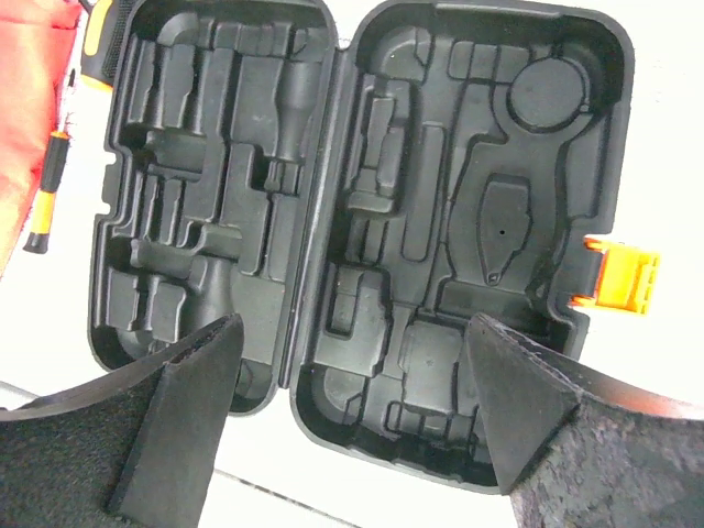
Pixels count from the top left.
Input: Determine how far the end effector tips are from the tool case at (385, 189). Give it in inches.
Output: 4.3 inches
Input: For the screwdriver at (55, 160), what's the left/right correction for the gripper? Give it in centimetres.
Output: 22.4 centimetres left
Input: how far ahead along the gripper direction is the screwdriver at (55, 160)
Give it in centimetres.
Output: 18.3 centimetres
